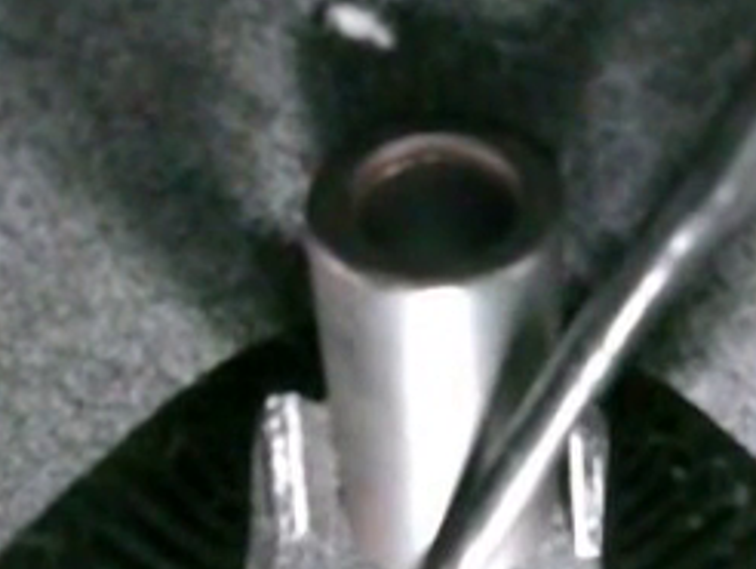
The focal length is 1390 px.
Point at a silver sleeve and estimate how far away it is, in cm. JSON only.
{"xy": [419, 333], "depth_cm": 10.4}
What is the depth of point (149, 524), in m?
0.099
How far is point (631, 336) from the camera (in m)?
0.106
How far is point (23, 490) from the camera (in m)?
0.174
